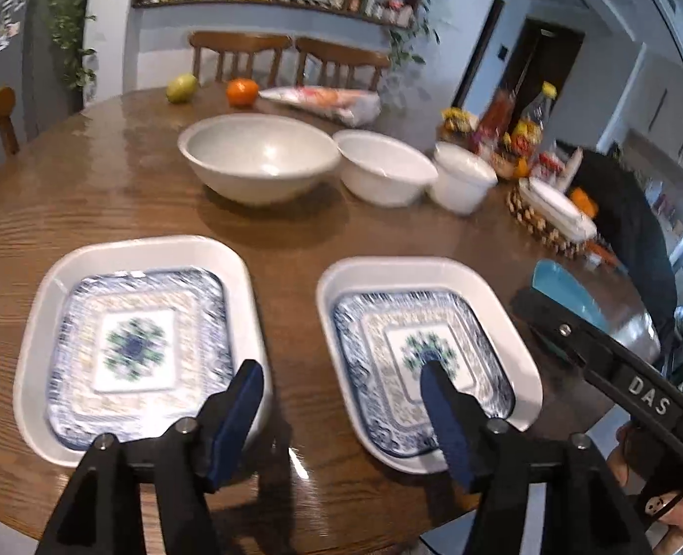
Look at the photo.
Find the tabletop and give the pixel. column 122, row 183
Let me know whether the point at column 538, row 253 is farther from the camera than 140 millimetres. yes
What's the distance to the point at column 505, row 70 from the camera position (millimetres)? Answer in a sentence. In this image, the depth of the point at column 505, row 70 is roughly 2537 millimetres.
